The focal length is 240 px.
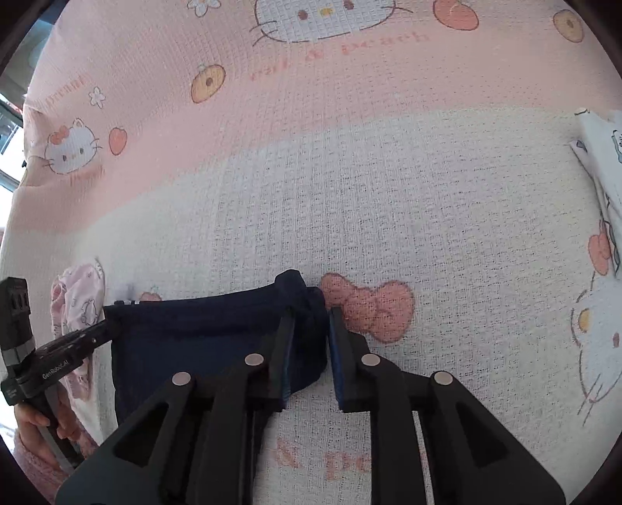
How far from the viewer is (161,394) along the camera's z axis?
60 mm

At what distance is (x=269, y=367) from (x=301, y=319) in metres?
0.044

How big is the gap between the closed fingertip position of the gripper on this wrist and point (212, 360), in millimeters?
71

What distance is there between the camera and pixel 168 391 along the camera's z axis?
61 millimetres

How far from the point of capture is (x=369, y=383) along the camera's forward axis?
0.069 m

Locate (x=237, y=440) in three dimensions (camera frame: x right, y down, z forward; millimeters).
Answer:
(-17, 45, 45)

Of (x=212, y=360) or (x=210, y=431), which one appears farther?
(x=212, y=360)

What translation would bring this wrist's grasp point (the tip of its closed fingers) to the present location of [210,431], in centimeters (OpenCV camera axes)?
(-2.6, 0.9, -8.2)

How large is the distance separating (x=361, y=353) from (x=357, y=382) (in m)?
0.015

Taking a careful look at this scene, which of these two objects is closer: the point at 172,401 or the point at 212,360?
the point at 172,401

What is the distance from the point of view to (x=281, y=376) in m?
0.073

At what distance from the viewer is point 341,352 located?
8.4cm

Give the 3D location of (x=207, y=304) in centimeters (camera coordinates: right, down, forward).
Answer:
(-6.6, 3.1, 14.9)

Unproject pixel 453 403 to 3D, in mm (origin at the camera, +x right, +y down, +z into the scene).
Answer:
(44, 44, 52)

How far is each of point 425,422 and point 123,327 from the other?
0.854 feet

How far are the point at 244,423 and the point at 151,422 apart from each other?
3.4cm

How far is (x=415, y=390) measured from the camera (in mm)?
64

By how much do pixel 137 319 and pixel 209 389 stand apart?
6.56 inches

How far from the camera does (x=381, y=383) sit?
64 millimetres

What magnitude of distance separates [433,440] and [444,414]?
0.43 inches

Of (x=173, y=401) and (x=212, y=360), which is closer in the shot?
(x=173, y=401)

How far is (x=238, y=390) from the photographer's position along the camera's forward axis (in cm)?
6.3

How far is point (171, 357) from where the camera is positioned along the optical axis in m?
0.156
